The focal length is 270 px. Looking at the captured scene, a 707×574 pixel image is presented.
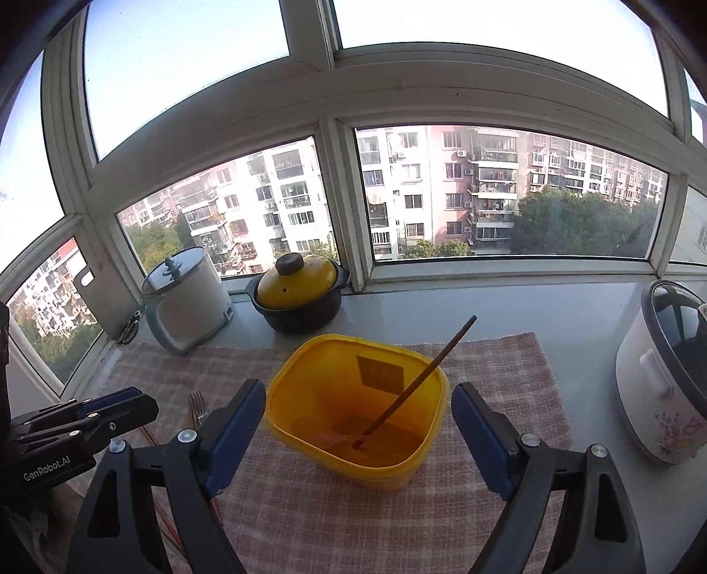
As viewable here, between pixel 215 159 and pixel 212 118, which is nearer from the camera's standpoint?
pixel 212 118

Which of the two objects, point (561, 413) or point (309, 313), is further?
point (309, 313)

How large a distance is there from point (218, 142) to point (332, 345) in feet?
1.319

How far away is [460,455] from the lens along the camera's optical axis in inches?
10.78

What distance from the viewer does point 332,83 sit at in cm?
29.6

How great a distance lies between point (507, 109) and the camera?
0.290 metres

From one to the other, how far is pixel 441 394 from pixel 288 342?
1.089ft

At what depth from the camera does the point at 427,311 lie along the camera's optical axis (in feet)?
1.586

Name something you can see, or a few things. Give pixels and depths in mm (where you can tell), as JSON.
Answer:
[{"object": "translucent spoon", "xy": [327, 434], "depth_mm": 310}, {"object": "yellow plastic container", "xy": [353, 410], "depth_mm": 325}, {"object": "white rice cooker", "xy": [663, 375]}]

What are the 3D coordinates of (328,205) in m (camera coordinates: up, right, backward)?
(0.186, -0.050, -0.466)

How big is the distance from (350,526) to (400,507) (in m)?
0.059

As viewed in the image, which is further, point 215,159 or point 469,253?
point 469,253

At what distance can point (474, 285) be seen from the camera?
0.516 meters

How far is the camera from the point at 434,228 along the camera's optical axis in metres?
0.513

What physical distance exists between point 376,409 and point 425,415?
0.075 m

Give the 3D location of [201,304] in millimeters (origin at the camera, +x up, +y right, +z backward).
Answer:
(5, -304, -474)

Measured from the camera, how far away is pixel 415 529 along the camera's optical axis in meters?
0.215

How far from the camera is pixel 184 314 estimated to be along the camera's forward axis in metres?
0.449
